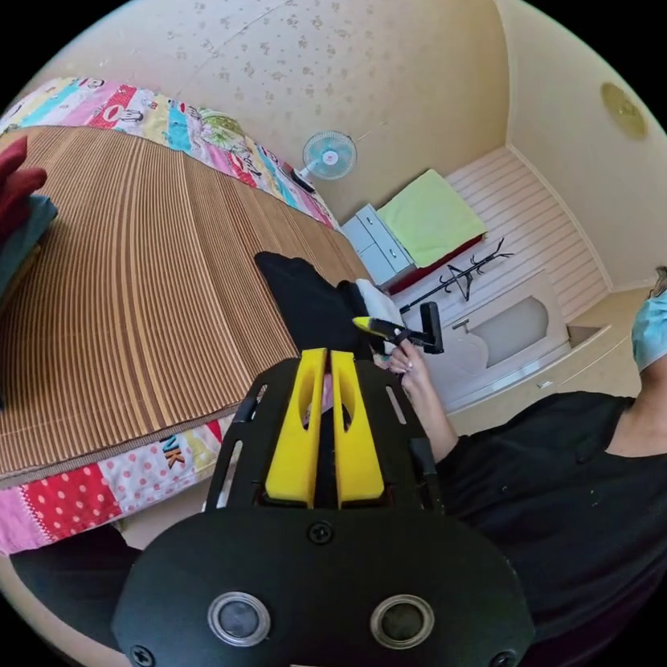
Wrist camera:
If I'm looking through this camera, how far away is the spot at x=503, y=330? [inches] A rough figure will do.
85 inches.
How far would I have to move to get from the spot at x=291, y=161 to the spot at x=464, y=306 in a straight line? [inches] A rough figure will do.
89 inches.
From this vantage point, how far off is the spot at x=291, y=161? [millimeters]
1485 millimeters.
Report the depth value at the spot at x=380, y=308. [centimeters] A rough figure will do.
94 centimeters.
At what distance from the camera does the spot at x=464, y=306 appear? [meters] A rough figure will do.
2.35 meters.
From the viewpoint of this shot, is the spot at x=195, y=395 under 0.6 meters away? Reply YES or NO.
YES.
